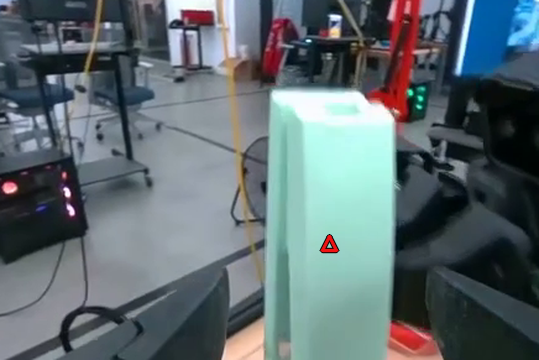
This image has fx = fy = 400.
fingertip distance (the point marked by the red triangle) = 11 millimetres.
